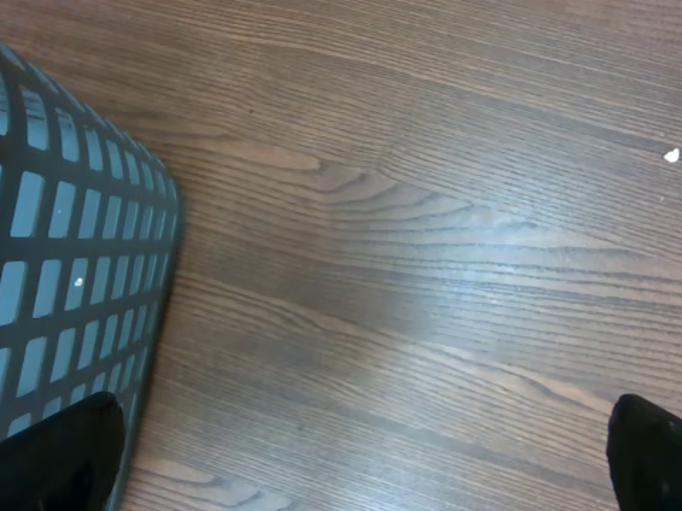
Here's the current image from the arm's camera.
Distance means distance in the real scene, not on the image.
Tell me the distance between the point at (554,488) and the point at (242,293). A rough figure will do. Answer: 31 centimeters.
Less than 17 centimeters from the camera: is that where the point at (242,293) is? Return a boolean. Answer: False
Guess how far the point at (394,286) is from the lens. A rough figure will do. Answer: 39 centimeters.
